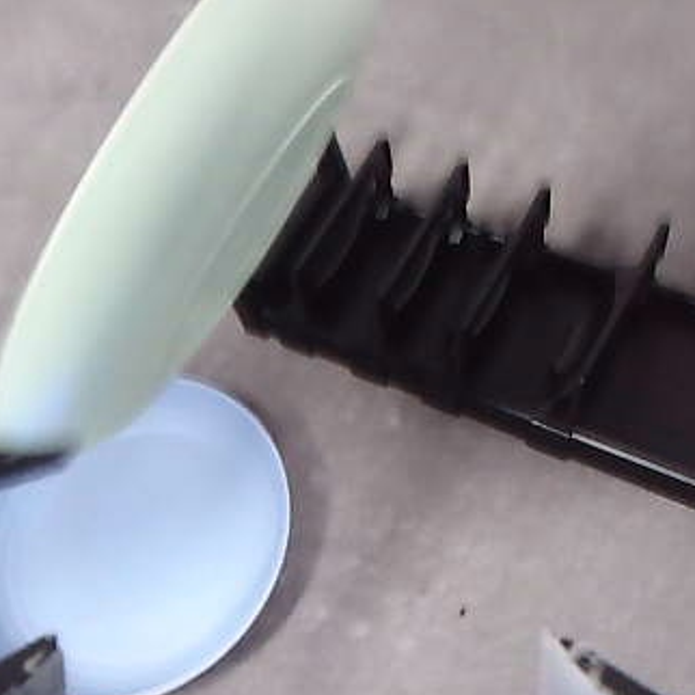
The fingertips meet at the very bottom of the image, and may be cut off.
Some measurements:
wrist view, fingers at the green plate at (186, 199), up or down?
up
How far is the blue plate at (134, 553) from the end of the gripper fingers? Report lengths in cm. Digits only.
44.7
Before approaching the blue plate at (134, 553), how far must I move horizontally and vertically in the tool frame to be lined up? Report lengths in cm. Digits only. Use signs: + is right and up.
(-10.8, -17.6)
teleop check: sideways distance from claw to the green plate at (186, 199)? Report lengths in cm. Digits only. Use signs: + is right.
-4.1
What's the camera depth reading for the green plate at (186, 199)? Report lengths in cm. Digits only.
30.1
